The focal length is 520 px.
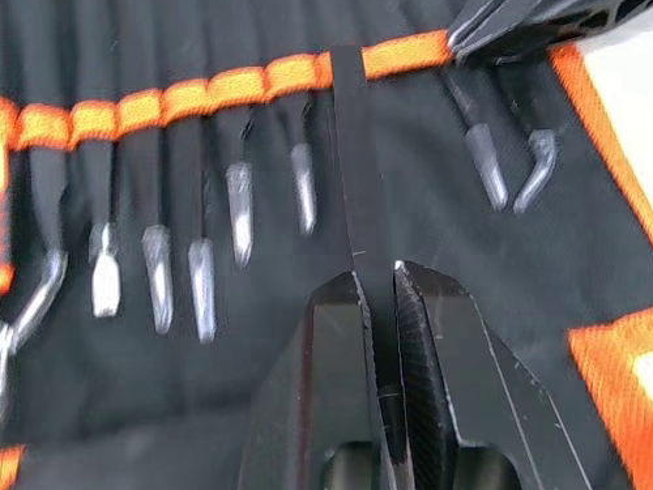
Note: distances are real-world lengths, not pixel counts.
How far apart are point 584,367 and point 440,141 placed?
0.226ft

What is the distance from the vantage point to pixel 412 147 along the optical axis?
143mm

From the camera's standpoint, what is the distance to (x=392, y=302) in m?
0.094

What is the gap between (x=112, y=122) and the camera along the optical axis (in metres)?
0.149

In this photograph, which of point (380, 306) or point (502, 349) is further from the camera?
point (380, 306)

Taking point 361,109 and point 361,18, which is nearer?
point 361,109

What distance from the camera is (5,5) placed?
0.503ft

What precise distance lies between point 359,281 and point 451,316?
0.074 feet

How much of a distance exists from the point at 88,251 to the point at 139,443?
0.051m

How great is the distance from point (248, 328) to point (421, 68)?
0.090m

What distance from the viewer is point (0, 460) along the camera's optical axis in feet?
0.386

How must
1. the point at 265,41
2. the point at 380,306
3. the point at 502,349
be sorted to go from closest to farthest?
the point at 502,349 < the point at 380,306 < the point at 265,41

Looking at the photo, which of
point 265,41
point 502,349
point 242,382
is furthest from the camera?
point 265,41

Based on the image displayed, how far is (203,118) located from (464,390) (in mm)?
116

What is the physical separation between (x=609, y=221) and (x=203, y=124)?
4.51 inches

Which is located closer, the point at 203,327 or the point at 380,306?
the point at 380,306

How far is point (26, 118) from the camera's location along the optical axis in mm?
143

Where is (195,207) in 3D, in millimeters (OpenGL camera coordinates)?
(-35, 10, -138)

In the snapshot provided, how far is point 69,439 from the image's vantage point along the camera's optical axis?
12.3 centimetres

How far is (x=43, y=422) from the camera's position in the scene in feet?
0.404

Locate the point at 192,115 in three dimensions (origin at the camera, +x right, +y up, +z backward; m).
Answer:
(-0.039, 0.037, -0.149)

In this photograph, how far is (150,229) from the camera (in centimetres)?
13.7

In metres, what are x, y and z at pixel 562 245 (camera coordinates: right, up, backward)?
(0.061, 0.000, -0.131)
